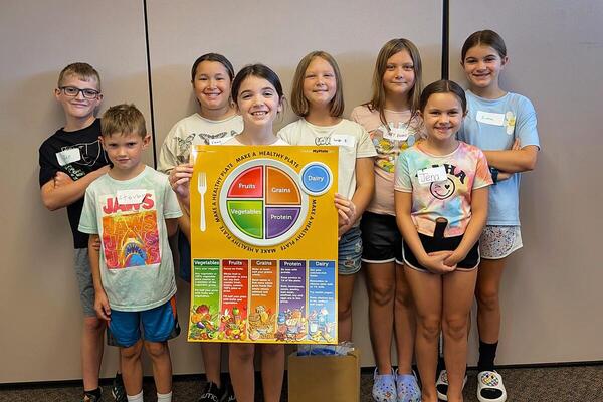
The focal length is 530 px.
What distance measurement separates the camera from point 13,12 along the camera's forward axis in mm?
2430

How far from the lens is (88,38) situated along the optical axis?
8.06 feet

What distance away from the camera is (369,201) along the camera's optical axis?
2.27 metres

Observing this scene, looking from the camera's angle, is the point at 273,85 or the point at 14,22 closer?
the point at 273,85

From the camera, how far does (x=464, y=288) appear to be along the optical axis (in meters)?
2.19

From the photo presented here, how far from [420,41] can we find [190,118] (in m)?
1.15

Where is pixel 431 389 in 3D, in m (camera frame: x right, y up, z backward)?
(0.58, -0.84, -2.34)

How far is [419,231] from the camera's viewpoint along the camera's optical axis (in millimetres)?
2152

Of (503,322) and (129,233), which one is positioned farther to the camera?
(503,322)

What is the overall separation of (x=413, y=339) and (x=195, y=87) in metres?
1.56

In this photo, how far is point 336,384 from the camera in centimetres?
221

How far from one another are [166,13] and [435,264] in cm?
166

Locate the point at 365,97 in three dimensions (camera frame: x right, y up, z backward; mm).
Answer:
(309, 498, -2553)

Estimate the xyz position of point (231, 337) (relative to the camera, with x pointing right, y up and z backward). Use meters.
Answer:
(-0.25, -0.48, -1.87)

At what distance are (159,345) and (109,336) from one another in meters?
0.28

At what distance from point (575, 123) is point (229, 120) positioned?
5.57ft

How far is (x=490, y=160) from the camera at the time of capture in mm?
2318

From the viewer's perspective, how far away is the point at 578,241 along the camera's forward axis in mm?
2701

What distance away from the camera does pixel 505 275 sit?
271 centimetres

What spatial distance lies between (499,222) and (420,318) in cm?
58

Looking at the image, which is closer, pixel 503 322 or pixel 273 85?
pixel 273 85
